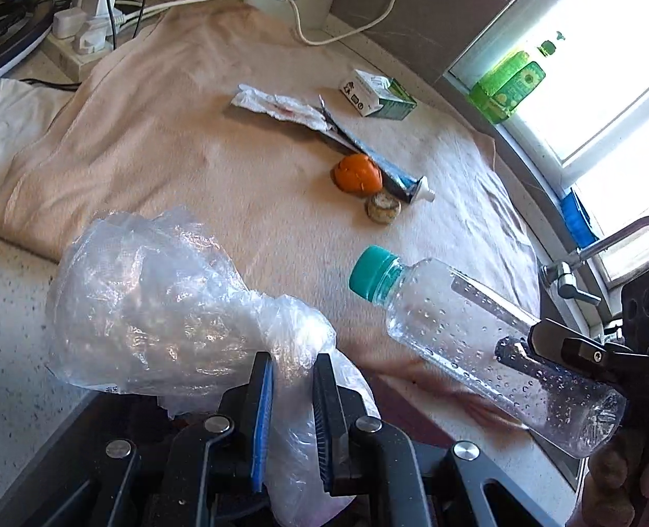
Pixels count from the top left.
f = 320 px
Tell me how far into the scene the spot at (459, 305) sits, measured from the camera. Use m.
0.161 metres

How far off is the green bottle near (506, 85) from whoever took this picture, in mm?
504 millimetres

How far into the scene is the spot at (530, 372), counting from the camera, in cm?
14.2 centimetres

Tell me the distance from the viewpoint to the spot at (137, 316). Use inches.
4.4 inches

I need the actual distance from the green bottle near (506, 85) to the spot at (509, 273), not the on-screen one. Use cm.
40.3 centimetres

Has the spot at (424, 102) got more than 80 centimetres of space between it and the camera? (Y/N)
N

